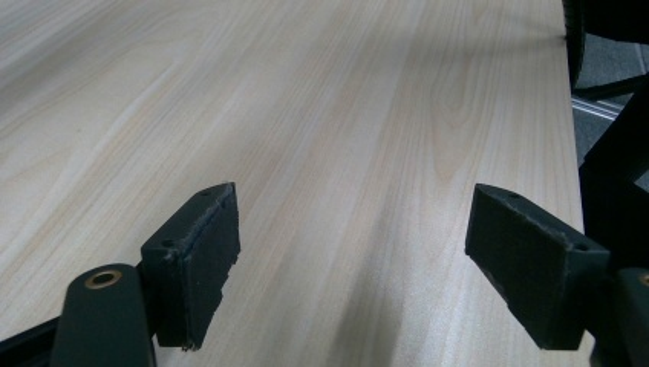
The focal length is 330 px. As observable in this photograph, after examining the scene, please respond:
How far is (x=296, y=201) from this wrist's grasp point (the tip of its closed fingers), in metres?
0.043

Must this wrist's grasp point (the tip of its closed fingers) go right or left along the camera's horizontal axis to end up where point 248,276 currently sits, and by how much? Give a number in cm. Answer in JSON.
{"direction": "left", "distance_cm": 3.9}

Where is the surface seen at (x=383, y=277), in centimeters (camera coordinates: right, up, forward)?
(2.4, -3.8, 13.6)

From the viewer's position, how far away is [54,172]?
0.145 metres

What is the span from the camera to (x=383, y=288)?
0.134 metres

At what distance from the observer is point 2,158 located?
0.146 meters

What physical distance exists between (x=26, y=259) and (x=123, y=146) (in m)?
0.058

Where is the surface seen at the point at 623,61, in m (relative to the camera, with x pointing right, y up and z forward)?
(1.241, 0.507, 1.371)

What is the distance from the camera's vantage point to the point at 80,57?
0.183 m

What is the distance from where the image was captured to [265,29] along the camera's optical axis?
21.2 centimetres

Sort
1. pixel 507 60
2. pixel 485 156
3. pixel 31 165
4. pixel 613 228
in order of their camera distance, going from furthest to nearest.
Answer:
pixel 613 228
pixel 507 60
pixel 485 156
pixel 31 165

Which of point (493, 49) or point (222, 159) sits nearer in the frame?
point (222, 159)

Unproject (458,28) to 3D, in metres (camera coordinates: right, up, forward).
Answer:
(0.096, 0.112, 0.237)

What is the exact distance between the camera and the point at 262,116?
174mm

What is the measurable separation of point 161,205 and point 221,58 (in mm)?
98

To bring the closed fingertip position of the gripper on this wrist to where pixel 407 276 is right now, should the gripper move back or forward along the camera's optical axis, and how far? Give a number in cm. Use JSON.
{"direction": "forward", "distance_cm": 2.4}

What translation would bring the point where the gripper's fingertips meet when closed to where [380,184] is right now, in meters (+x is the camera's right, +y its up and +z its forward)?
(0.017, 0.007, 0.046)

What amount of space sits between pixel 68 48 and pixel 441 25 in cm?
23.7

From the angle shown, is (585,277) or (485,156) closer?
(585,277)

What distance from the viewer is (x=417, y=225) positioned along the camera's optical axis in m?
0.150

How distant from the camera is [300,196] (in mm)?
152

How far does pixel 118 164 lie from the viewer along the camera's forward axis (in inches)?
5.92

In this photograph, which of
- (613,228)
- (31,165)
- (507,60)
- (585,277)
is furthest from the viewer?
(613,228)

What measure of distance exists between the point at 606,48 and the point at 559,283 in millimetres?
1875

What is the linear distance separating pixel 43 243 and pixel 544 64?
0.970 feet

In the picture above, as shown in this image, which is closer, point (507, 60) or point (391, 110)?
point (391, 110)

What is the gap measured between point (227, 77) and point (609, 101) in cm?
156.0
